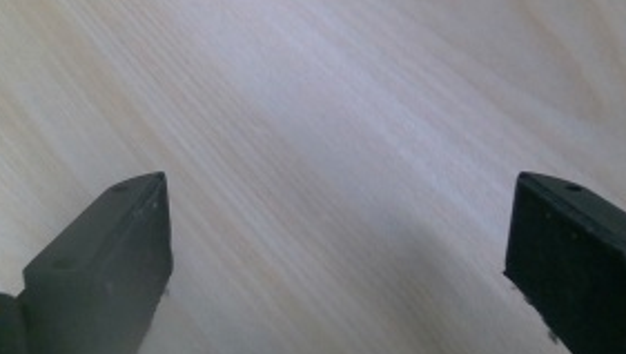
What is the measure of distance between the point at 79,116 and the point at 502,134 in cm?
13.6

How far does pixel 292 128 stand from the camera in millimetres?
153

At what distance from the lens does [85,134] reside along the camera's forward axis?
15.6 cm

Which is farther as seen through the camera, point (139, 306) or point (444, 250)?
point (444, 250)

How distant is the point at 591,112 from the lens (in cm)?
14.8

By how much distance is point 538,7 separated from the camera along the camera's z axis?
15.5cm

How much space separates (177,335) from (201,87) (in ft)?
0.25

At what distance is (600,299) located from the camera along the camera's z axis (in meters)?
0.07

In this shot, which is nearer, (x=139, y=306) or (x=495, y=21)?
(x=139, y=306)

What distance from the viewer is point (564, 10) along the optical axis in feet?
0.51

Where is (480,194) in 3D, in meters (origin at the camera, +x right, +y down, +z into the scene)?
(0.050, 0.005, 0.146)

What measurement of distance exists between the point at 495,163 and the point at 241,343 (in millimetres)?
93

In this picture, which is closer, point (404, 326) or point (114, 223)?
point (114, 223)

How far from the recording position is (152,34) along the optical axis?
0.530ft

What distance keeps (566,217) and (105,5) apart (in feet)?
0.51

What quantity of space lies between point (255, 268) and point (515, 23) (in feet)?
0.37

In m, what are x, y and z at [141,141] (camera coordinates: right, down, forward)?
(-0.056, -0.012, 0.155)

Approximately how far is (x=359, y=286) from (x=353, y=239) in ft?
0.04

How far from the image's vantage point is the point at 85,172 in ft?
0.51

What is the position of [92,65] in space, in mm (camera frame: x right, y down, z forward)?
(-75, -38, 161)

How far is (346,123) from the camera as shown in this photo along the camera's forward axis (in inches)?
5.98
